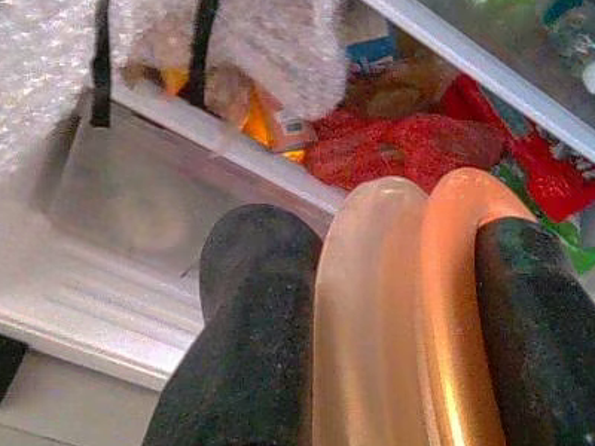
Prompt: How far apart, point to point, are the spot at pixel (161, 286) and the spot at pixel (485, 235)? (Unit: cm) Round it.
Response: 66 centimeters

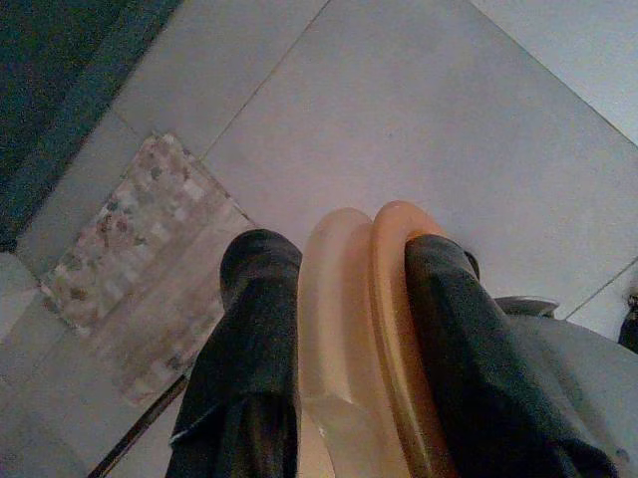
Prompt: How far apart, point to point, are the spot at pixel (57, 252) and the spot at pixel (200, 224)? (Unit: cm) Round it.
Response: 29 centimeters

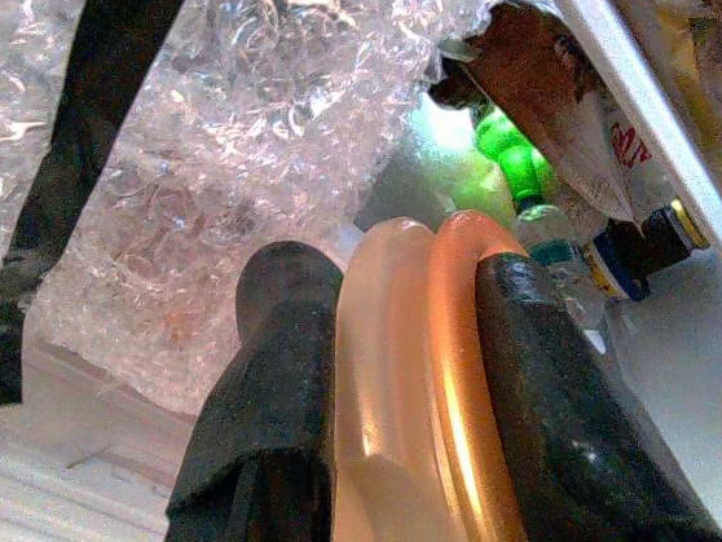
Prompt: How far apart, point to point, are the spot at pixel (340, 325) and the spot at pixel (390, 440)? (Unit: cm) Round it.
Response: 2 centimeters

